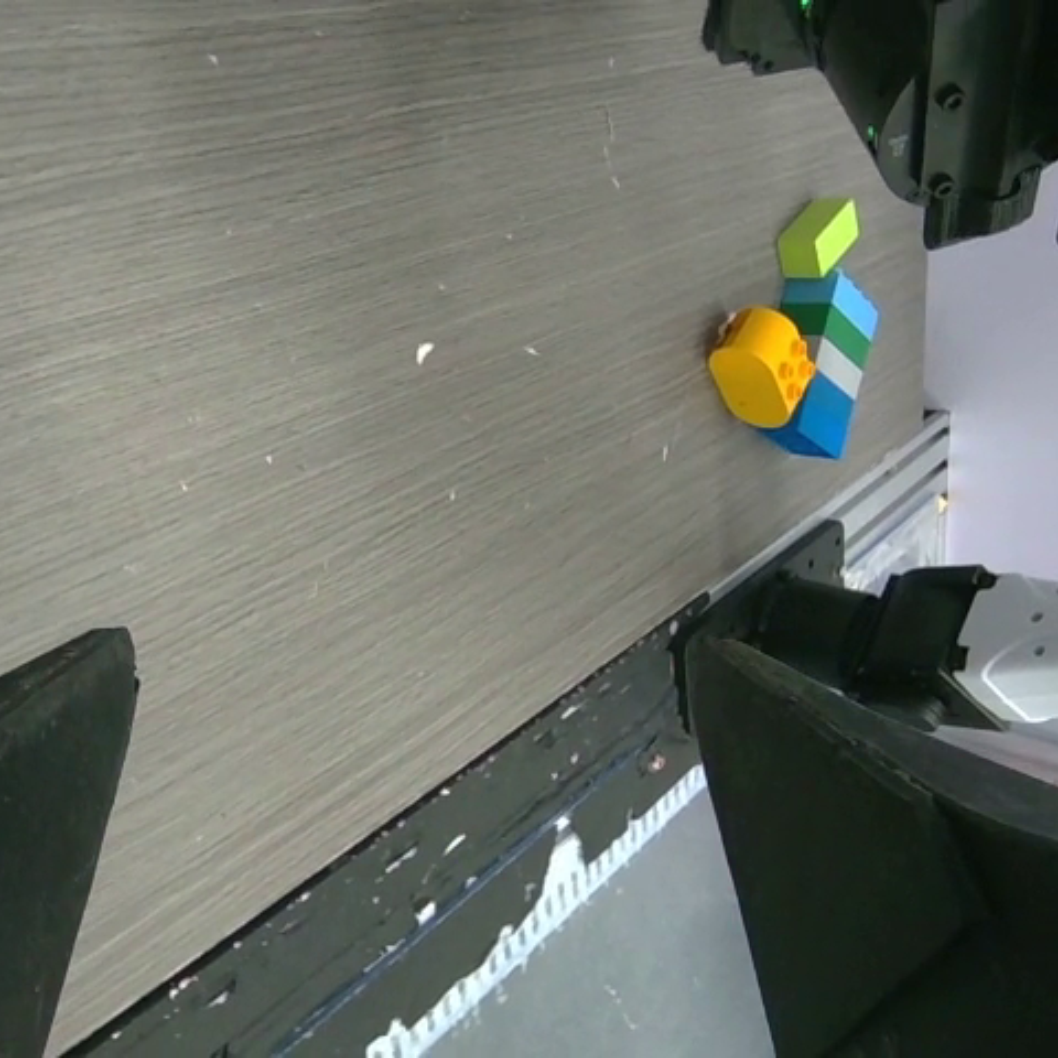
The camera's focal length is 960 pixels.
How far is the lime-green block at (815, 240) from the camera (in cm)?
55.3
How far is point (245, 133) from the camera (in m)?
0.314
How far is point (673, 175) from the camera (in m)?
0.478
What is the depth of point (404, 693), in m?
0.409
